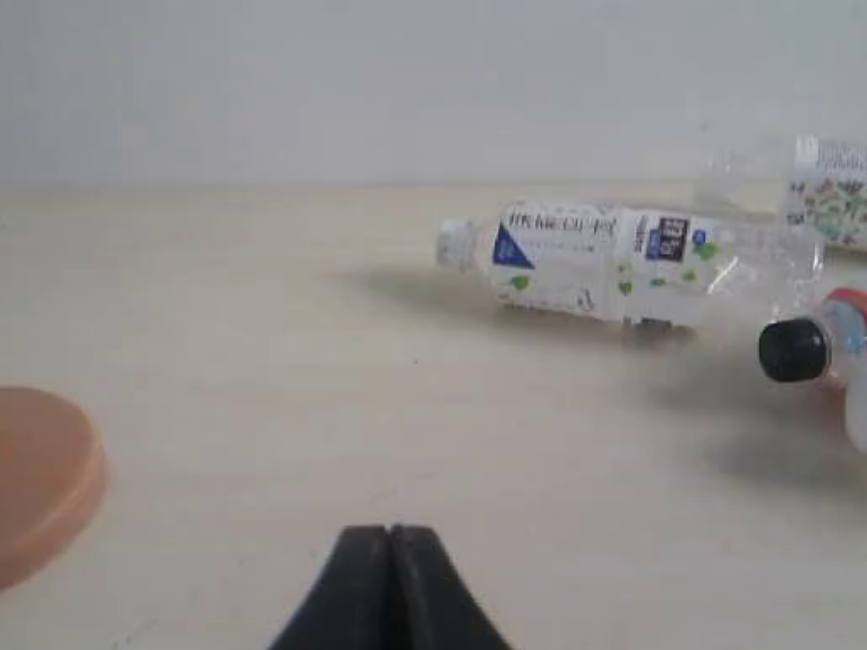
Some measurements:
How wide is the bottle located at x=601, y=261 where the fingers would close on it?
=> 6.3 centimeters
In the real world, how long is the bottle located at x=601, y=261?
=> 21.1 centimeters
